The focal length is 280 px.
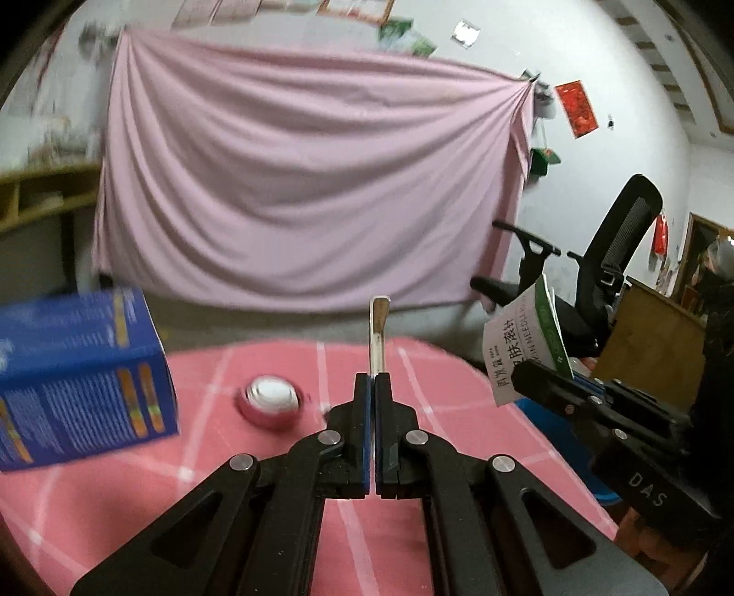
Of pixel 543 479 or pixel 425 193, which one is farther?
pixel 425 193

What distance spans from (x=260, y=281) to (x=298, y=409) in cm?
83.4

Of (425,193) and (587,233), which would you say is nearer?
(425,193)

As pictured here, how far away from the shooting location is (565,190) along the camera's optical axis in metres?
1.099

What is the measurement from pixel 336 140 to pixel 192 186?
0.523 metres

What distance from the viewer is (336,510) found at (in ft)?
0.454

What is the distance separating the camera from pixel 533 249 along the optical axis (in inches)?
25.58

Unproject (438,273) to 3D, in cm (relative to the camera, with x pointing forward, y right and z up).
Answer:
(114.7, 29.5, 15.3)

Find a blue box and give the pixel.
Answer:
(77, 380)

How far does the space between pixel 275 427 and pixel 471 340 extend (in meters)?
1.306

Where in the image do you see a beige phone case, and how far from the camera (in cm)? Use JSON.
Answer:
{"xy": [379, 336], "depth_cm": 13.5}

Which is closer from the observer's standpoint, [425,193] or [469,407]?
[469,407]

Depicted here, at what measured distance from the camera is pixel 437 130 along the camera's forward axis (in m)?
0.881

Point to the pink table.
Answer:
[221,459]

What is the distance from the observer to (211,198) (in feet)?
2.646

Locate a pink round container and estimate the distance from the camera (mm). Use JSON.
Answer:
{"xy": [269, 400], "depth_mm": 204}

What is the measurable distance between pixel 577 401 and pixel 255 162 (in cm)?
98.4

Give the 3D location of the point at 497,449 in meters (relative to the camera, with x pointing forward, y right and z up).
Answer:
(0.211, 0.116, -0.125)

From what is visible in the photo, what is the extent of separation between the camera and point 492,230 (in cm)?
111.3

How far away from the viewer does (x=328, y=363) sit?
0.303 meters

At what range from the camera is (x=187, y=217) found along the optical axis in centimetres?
79.5
